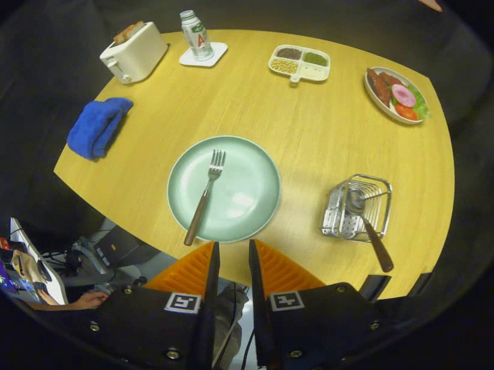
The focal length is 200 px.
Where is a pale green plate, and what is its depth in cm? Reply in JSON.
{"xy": [249, 182], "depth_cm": 35.3}
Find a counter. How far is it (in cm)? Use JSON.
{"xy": [310, 128], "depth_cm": 37.8}
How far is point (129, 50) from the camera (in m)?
0.411
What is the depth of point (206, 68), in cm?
51.0
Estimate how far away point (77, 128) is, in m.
0.411
